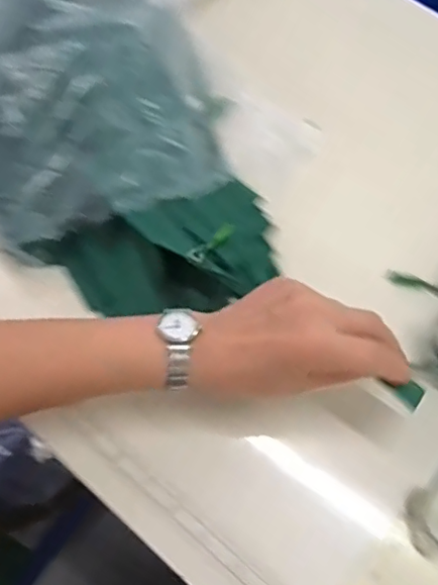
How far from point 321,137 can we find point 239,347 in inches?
9.88

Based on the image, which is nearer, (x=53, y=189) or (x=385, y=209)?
(x=53, y=189)

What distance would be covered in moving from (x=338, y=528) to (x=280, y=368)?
0.117 meters

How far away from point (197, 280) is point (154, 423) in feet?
0.353

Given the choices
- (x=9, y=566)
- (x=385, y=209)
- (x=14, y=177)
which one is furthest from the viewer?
(x=9, y=566)

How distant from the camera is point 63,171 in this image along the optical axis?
0.438m

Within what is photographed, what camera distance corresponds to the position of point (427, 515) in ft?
1.235

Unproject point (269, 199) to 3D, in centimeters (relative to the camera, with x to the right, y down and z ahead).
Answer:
(4.0, -7.3, 47.6)

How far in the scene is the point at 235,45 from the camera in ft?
1.786

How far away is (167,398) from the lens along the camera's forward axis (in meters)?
0.407

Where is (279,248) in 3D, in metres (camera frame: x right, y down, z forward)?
(0.046, -0.033, 0.455)

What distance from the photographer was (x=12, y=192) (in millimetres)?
433

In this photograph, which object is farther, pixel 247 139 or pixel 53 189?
pixel 247 139

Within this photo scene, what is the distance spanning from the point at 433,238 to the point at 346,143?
114mm

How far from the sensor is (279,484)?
385mm

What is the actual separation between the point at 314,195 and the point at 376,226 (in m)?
0.056

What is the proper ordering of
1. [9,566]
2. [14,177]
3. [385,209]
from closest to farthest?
[14,177]
[385,209]
[9,566]

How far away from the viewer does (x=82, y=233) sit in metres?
0.436

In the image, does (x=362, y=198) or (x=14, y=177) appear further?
(x=362, y=198)

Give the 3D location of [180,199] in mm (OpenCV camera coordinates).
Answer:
(-30, -69, 449)

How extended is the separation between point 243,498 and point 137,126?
27.8 cm

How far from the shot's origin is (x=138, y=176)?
443 mm

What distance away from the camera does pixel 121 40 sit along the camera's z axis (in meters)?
0.457
